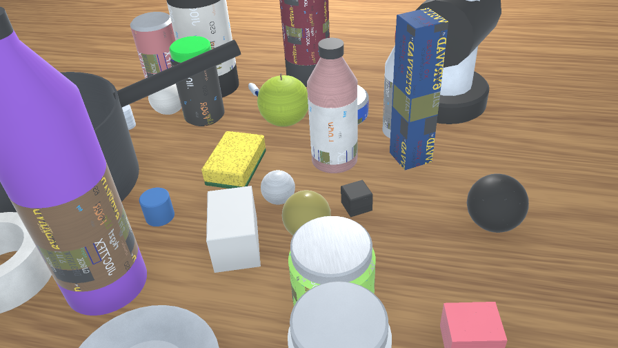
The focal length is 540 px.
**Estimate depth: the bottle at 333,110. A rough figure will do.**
In camera coordinates, the bottle at 333,110 has a depth of 66 cm.

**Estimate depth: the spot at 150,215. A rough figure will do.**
In camera coordinates, the spot at 150,215 has a depth of 65 cm.

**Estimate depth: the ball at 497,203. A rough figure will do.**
In camera coordinates, the ball at 497,203 has a depth of 58 cm.

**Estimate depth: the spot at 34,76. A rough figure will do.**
In camera coordinates, the spot at 34,76 has a depth of 42 cm.

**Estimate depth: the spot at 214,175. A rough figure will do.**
In camera coordinates, the spot at 214,175 has a depth of 70 cm.

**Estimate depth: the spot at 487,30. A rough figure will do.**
In camera coordinates, the spot at 487,30 has a depth of 73 cm.

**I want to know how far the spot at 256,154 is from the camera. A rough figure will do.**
The camera depth at the spot at 256,154 is 73 cm.

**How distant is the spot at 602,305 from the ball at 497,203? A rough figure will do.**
Measured in 3D, the distance from the ball at 497,203 to the spot at 602,305 is 14 cm.

